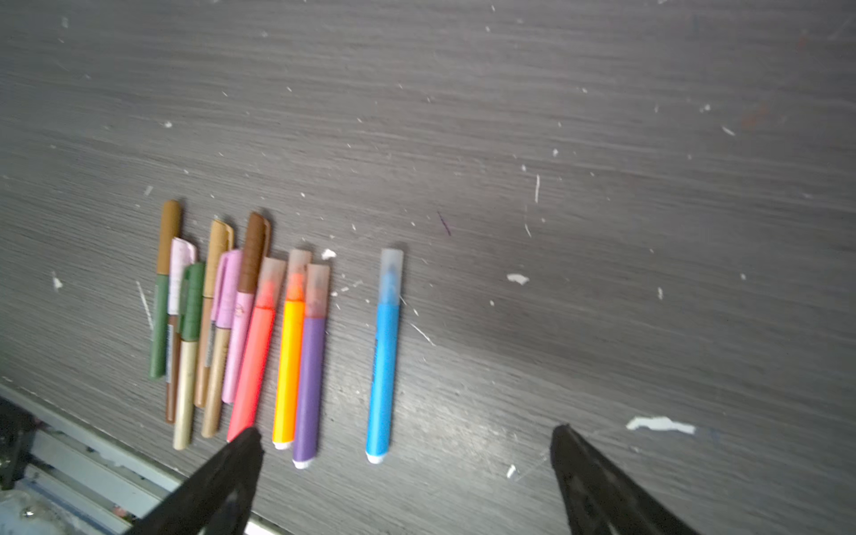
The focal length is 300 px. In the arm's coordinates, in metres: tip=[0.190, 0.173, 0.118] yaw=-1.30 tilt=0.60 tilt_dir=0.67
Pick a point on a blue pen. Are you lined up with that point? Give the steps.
Blue pen: at (390, 255)
Spot straight below the gripper: (450, 362)
Offset right in the image ≈ -0.039 m
Offset up in the image ≈ 0.069 m
Image right, in the arm's axes = (cos(yaw), sin(yaw)) = (cos(-1.30), sin(-1.30)) = (0.267, -0.964)
Image up, in the arm's axes = (-sin(yaw), cos(yaw)) = (0.964, 0.267)
Move = offset right * image right + offset up * image up = -0.039 * (0.267, -0.964) + 0.069 * (0.964, 0.267) = (0.056, 0.056) m
Goal = tip + move = (0.190, 0.173) + (0.056, 0.056) = (0.246, 0.229) m
Length of the move = sqrt(0.056^2 + 0.056^2) = 0.079 m
Lined up (within 0.02 m)? 0.079 >= 0.02, so no
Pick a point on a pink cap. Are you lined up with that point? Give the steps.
Pink cap: at (230, 259)
Spot straight below the gripper: (450, 362)
Offset right in the image ≈ -0.165 m
Offset up in the image ≈ 0.070 m
Image right, in the arm's axes = (cos(yaw), sin(yaw)) = (cos(-1.30), sin(-1.30)) = (0.267, -0.964)
Image up, in the arm's axes = (-sin(yaw), cos(yaw)) = (0.964, 0.267)
Move = offset right * image right + offset up * image up = -0.165 * (0.267, -0.964) + 0.070 * (0.964, 0.267) = (0.023, 0.178) m
Goal = tip + move = (0.190, 0.173) + (0.023, 0.178) = (0.213, 0.351) m
Length of the move = sqrt(0.023^2 + 0.178^2) = 0.179 m
Lined up (within 0.02 m)? 0.179 >= 0.02, so no
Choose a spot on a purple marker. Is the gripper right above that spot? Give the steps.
Purple marker: at (316, 272)
Spot straight below the gripper: (450, 362)
Offset right in the image ≈ -0.094 m
Offset up in the image ≈ 0.059 m
Image right, in the arm's axes = (cos(yaw), sin(yaw)) = (cos(-1.30), sin(-1.30)) = (0.267, -0.964)
Image up, in the arm's axes = (-sin(yaw), cos(yaw)) = (0.964, 0.267)
Move = offset right * image right + offset up * image up = -0.094 * (0.267, -0.964) + 0.059 * (0.964, 0.267) = (0.032, 0.106) m
Goal = tip + move = (0.190, 0.173) + (0.032, 0.106) = (0.222, 0.279) m
Length of the move = sqrt(0.032^2 + 0.106^2) = 0.111 m
Lined up (within 0.02 m)? 0.111 >= 0.02, so no
